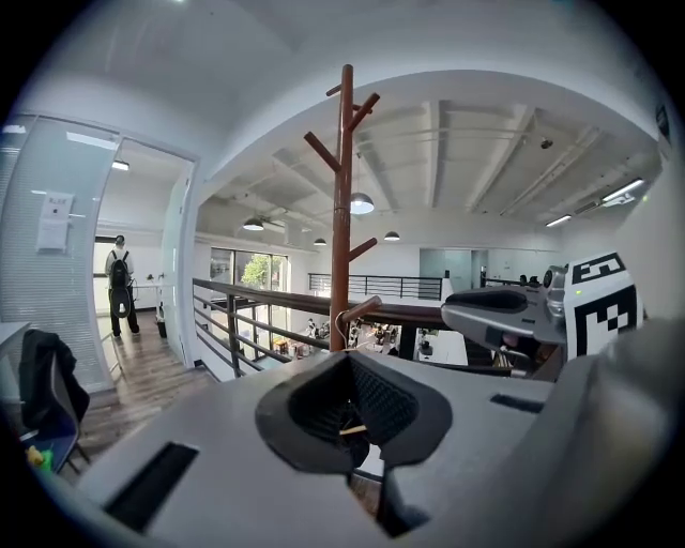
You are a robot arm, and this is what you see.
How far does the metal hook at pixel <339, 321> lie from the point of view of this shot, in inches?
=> 11in
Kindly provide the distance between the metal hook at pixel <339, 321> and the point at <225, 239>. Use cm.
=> 526cm
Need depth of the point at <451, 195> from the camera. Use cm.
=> 415cm
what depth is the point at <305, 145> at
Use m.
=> 2.56m
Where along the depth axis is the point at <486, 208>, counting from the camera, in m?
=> 4.11m
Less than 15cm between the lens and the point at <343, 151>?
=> nope
